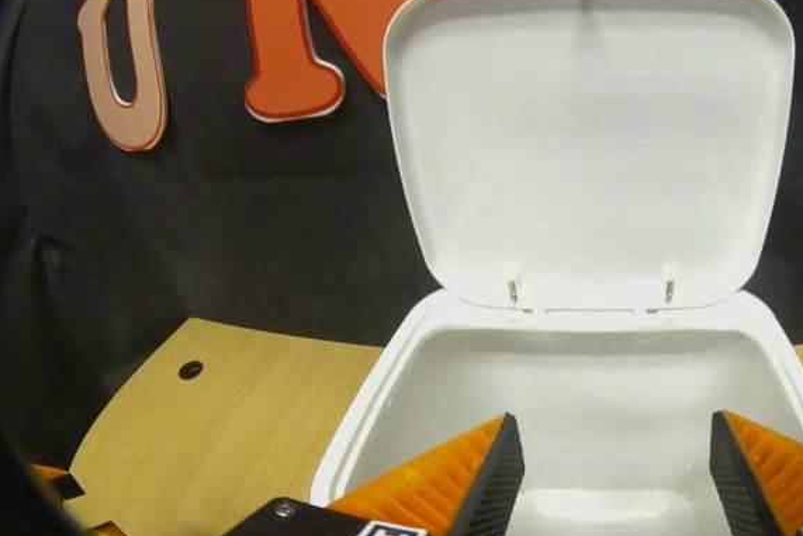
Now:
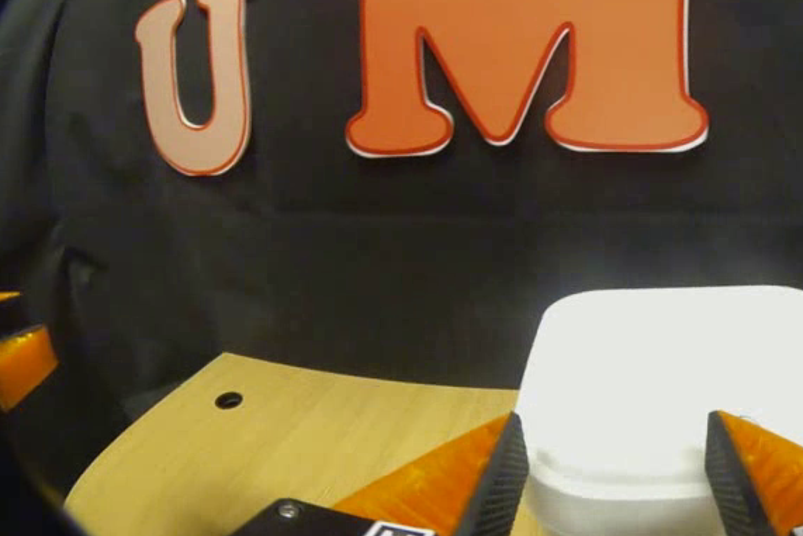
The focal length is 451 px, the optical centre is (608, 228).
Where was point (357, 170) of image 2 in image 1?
[267, 136]
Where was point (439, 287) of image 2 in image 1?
[364, 252]
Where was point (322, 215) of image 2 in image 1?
[245, 184]
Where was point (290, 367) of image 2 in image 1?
[247, 331]
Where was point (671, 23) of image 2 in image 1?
out of view
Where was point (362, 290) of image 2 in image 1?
[294, 256]
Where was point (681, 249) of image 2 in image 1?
hidden
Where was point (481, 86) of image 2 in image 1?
[370, 37]
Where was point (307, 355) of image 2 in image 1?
[261, 318]
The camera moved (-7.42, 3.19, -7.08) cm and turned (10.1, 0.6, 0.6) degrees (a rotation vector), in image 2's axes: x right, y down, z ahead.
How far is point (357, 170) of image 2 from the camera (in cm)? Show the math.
Match in image 1: (267, 136)
Lens distortion: too large to triangulate
Depth by eye ~ 41.7 cm
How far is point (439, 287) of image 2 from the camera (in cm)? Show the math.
Match in image 1: (364, 252)
Lens distortion: too large to triangulate
Depth by eye ~ 50.4 cm
